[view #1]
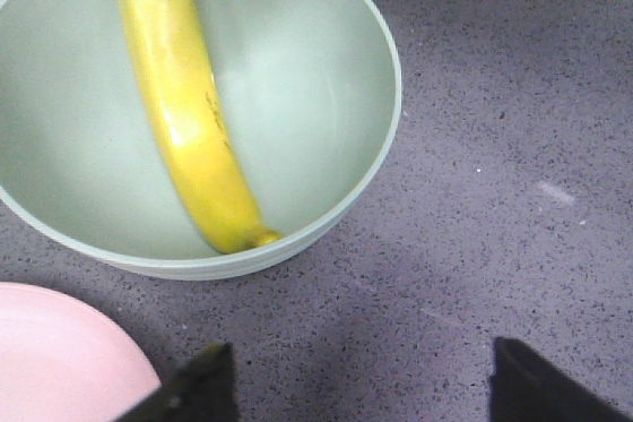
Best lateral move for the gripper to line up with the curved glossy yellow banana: left.
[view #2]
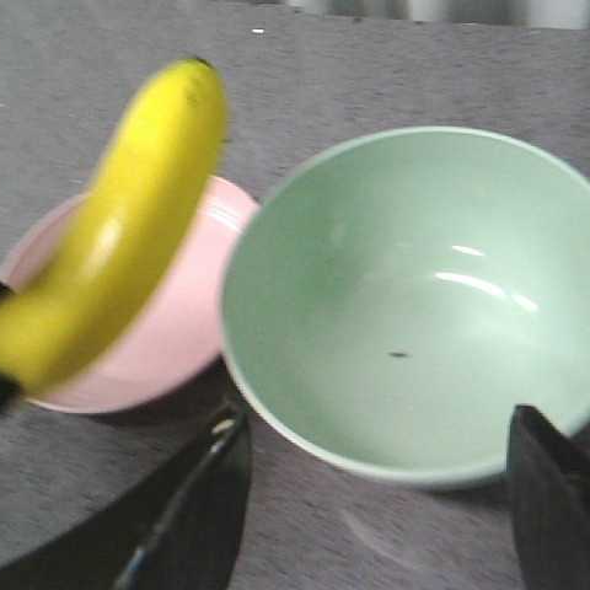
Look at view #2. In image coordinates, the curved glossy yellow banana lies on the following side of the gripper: left.
